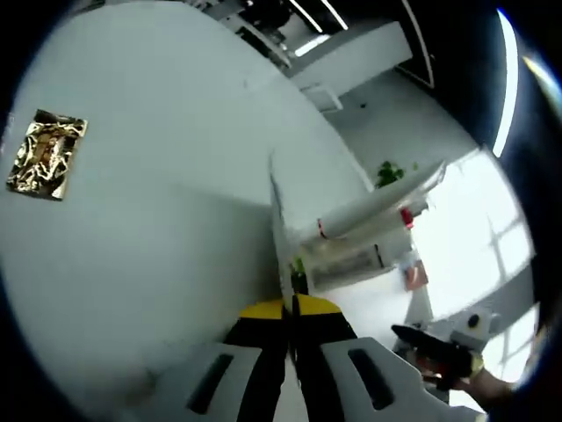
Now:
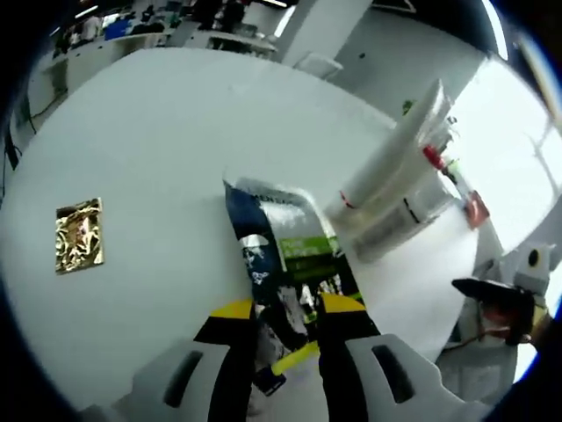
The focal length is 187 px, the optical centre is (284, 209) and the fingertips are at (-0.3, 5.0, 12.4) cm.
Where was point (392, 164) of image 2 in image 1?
[375, 213]
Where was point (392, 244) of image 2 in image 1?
[349, 280]
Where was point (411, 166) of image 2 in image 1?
[385, 220]
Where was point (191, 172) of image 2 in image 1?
[185, 151]
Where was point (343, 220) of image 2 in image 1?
[310, 246]
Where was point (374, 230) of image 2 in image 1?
[341, 263]
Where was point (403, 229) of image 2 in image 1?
[366, 269]
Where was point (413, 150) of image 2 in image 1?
[394, 207]
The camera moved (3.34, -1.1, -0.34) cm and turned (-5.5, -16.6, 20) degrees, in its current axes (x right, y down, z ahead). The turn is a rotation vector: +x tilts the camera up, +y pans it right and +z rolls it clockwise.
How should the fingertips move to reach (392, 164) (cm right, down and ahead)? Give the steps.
Same point in image 1: (375, 213)
Lens distortion: too large to triangulate
Depth ≈ 14.0 cm
Right of the camera ≈ 9.4 cm
Down from the camera ≈ -3.9 cm
From the fingertips = (right, down, depth) − fingertips = (9.4, -3.9, 14.0) − (-0.3, 5.0, 12.4) = (9.7, -8.9, 1.6) cm
Between the fingers? no
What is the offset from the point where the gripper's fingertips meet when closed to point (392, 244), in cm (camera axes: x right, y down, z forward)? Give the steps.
Same point in image 1: (349, 280)
Lens distortion: too large to triangulate
Depth ≈ 16.3 cm
Right of the camera ≈ 10.8 cm
Down from the camera ≈ 3.5 cm
From the fingertips = (right, down, depth) − fingertips = (10.8, 3.5, 16.3) − (-0.3, 5.0, 12.4) = (11.1, -1.5, 3.9) cm
Between the fingers? no
